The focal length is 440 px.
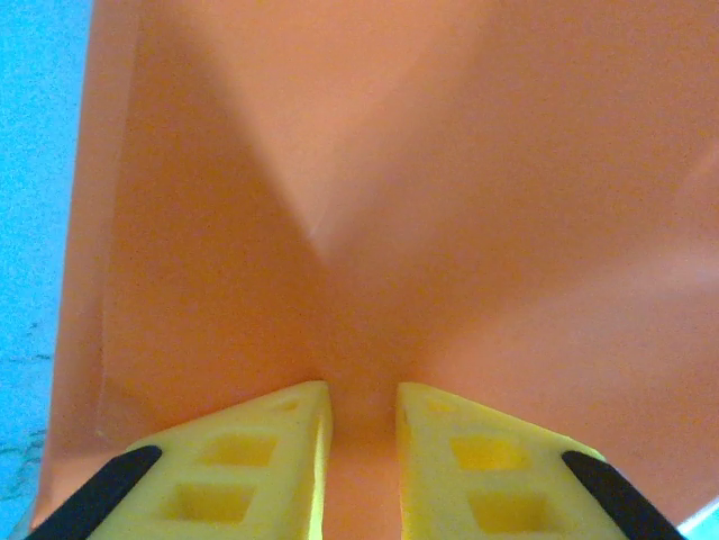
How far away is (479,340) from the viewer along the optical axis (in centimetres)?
9.7

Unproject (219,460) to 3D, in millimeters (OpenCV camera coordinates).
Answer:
(-22, 31, 70)

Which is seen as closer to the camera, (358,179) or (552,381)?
(358,179)

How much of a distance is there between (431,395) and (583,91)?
2.66 inches

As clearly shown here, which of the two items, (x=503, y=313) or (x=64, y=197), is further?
(x=503, y=313)

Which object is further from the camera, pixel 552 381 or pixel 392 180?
pixel 552 381

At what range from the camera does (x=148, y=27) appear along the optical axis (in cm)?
6.7

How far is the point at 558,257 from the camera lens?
9.6cm

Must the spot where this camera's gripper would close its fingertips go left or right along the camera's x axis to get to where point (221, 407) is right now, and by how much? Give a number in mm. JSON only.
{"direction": "left", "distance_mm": 28}

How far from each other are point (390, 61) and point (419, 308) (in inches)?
1.88

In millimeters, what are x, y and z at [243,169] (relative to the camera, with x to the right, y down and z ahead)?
(-20, -17, 77)

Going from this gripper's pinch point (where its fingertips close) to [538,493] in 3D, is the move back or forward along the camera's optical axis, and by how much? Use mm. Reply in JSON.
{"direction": "back", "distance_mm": 38}

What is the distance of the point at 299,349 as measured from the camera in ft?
0.29

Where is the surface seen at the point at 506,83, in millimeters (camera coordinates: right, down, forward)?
(28, -35, 83)

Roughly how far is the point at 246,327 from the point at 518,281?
0.06m

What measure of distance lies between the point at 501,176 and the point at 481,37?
26mm

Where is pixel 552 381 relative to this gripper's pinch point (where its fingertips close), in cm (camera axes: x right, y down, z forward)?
(4.6, -0.2, 1.0)

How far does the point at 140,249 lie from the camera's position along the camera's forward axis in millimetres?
75

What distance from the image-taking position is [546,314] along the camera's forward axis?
10.0cm

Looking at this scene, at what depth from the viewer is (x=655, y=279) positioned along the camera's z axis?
0.10 metres

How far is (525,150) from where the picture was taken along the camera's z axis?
0.09 m

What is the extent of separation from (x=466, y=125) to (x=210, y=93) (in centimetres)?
4.7

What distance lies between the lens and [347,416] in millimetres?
94

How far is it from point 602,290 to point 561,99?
0.147 ft

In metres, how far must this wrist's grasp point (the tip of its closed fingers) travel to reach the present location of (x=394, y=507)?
0.03
